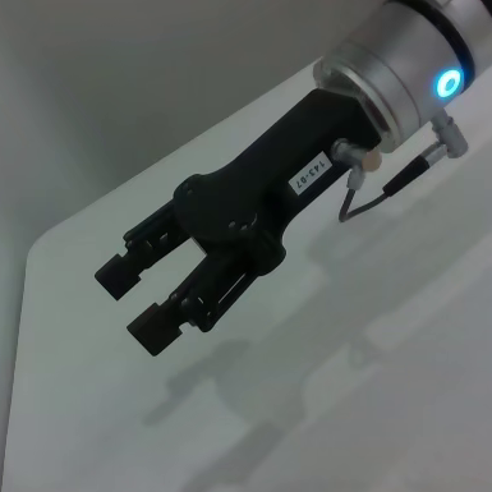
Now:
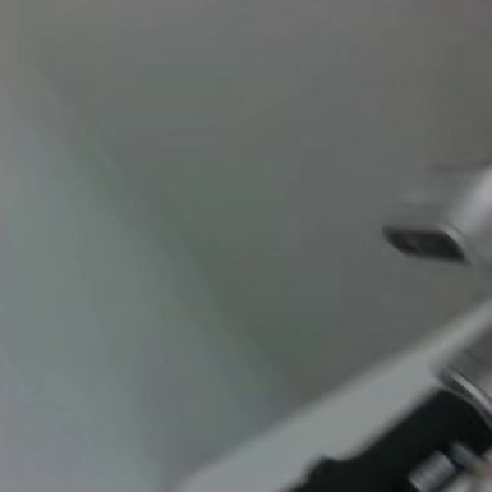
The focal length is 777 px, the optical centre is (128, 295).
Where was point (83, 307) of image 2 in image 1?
out of view
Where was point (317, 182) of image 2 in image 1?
out of view
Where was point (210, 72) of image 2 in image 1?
out of view
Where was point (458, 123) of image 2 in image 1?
out of view
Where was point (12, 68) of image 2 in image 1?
out of view
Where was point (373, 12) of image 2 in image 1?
out of view
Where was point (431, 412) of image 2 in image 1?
[312, 111]
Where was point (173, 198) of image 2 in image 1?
out of view
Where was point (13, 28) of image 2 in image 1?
out of view
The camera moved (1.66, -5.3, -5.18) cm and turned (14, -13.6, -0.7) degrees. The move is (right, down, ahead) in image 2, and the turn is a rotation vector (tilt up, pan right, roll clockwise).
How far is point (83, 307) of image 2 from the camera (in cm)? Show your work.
In image 1: out of view, so can't triangulate
Estimated depth ≈ 81.3 cm
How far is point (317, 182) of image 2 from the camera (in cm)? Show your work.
In image 1: out of view, so can't triangulate
Estimated depth ≈ 100.5 cm
